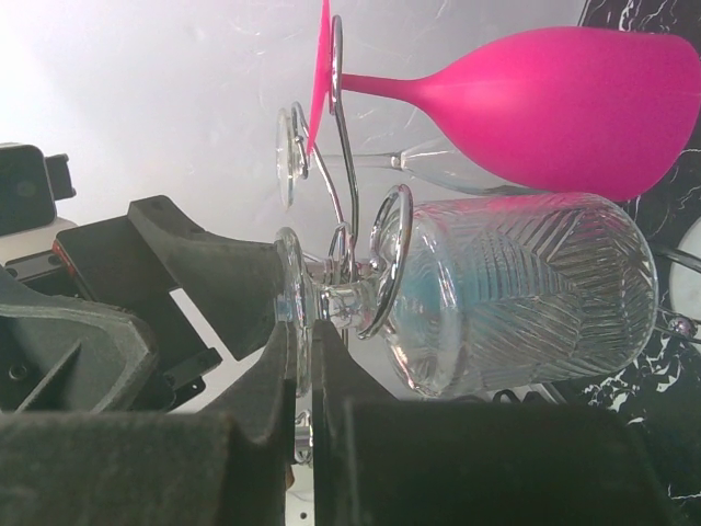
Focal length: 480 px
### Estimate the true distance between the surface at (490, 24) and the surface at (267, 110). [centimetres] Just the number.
28.4

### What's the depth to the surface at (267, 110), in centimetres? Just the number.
56.6

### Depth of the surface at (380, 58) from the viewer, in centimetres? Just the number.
56.8

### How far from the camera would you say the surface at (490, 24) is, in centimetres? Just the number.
57.9

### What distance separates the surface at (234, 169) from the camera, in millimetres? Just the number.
592

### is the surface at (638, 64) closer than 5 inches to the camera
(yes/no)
No.

